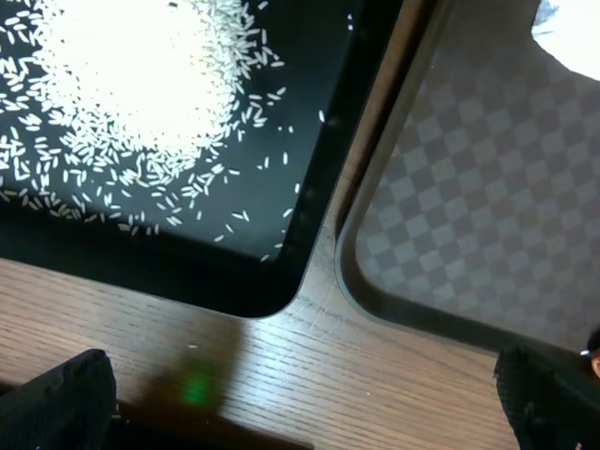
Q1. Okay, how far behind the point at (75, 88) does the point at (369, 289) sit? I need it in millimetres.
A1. 45mm

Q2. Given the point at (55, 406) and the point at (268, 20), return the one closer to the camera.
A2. The point at (55, 406)

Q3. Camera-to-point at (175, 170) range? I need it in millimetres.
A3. 220mm

